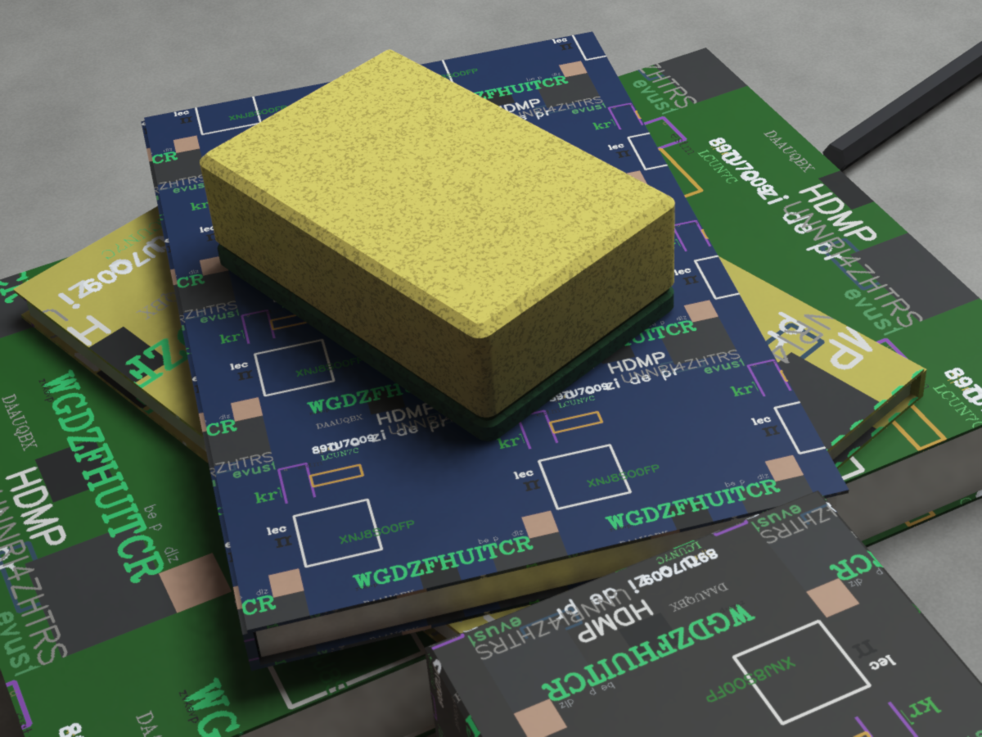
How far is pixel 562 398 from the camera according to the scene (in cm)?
39.6

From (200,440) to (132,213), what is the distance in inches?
5.28

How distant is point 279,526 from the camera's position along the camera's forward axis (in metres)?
0.37

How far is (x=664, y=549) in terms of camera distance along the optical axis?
372mm

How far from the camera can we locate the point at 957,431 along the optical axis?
1.349ft

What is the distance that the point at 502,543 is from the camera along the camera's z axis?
36.6 cm

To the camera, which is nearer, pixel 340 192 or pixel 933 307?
pixel 340 192

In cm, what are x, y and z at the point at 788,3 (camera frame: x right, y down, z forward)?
(9.6, -11.7, 59.4)

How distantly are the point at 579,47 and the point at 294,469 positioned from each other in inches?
6.61

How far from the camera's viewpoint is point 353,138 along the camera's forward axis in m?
0.42

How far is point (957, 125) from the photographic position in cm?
53.9

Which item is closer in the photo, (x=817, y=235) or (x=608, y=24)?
(x=817, y=235)

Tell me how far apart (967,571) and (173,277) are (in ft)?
0.64

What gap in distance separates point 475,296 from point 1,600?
121mm

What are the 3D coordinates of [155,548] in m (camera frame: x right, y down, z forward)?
(-0.073, 0.039, 0.400)

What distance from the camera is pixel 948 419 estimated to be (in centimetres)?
41.4

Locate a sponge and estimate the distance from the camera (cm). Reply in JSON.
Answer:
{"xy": [443, 239], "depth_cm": 38.7}

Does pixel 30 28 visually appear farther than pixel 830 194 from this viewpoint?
Yes
